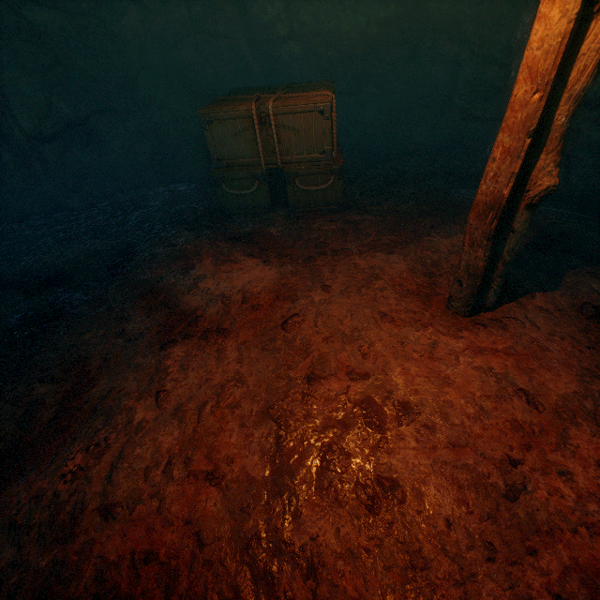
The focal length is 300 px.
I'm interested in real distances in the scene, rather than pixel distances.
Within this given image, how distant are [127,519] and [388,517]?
1725mm

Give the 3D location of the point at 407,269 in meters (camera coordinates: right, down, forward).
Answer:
(1.41, -0.40, 3.95)

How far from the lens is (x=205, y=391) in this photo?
9.03 ft

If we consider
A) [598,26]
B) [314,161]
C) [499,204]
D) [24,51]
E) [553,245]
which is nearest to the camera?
[598,26]

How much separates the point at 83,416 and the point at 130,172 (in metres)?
6.51

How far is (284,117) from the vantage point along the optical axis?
448 centimetres

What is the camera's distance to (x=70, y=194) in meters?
6.79

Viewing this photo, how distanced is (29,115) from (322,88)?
5.99 m

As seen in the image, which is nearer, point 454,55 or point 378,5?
point 378,5

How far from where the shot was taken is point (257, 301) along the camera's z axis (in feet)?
12.1

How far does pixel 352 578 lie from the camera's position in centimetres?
176

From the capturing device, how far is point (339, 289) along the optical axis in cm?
370

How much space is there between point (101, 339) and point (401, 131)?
743cm

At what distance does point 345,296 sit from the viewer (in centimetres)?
353

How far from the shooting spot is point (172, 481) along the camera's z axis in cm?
217

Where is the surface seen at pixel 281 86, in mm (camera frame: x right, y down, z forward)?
(-334, -3902, 5488)

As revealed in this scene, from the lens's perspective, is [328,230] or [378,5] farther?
[378,5]

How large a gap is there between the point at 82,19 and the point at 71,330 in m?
7.09

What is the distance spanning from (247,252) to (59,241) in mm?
3748

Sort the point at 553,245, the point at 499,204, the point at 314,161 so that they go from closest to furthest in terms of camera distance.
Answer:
the point at 499,204
the point at 553,245
the point at 314,161

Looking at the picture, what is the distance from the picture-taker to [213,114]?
4547 millimetres

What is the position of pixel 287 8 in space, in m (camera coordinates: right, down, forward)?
(-0.27, -6.25, 6.45)

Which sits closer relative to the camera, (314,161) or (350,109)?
(314,161)
